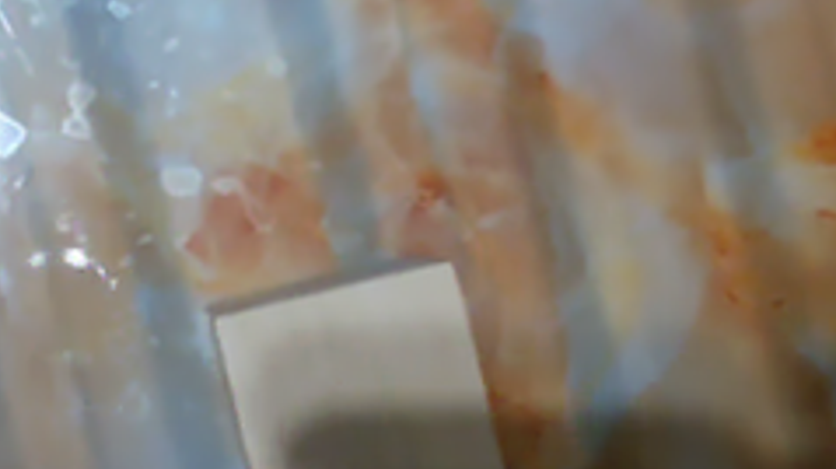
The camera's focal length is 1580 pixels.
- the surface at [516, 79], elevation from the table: 0.0 centimeters
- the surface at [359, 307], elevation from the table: 4.9 centimeters
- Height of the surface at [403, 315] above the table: 4.9 centimeters
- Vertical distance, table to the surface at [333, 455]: 4.9 centimeters
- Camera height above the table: 35.2 centimeters
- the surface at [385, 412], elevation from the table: 4.9 centimeters
